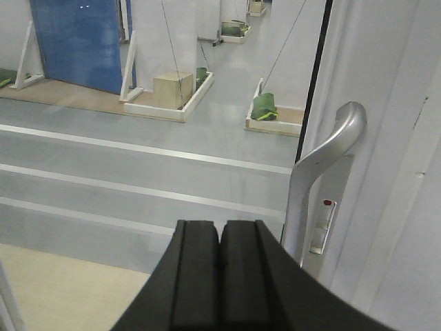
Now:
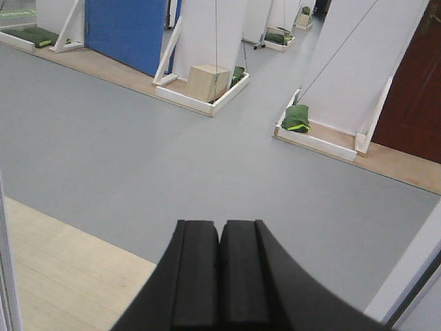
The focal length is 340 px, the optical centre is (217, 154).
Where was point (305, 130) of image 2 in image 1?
[274, 117]
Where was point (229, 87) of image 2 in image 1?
[194, 89]
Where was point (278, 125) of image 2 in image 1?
[248, 118]
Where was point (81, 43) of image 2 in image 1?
[41, 75]
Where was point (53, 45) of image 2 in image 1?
[13, 82]
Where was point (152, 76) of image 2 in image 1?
[118, 94]
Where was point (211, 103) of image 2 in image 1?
[180, 109]
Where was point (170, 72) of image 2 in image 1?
[135, 86]
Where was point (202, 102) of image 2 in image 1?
[172, 110]
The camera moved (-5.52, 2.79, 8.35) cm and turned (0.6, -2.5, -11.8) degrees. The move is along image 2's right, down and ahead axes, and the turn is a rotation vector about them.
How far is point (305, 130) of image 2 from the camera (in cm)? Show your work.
Match in image 1: (274, 117)
Lens distortion: small
With the camera's turn undone = (274, 117) rotated by (-0.6, 2.5, 11.8) degrees = (295, 134)
Disparity in x = 295 - 305 = -10 px
Pixels from centre = 295 - 217 = 78 px
Depth = (focal length * move right - pixels from centre * move ahead) / disparity = (340 * (-5.52) - 78 * 8.35) / (-10) = (-1876.8 - 651.3) / (-10) = -2528.1 / (-10) = 252.8 cm
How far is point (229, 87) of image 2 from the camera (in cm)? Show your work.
Match in image 1: (194, 89)
Lens distortion: small
With the camera's turn undone = (194, 89) rotated by (-0.6, 2.5, 11.8) degrees = (222, 91)
Disparity in x = 222 - 229 = -7 px, too small to triangulate
Estimated depth ~ 307.8 cm
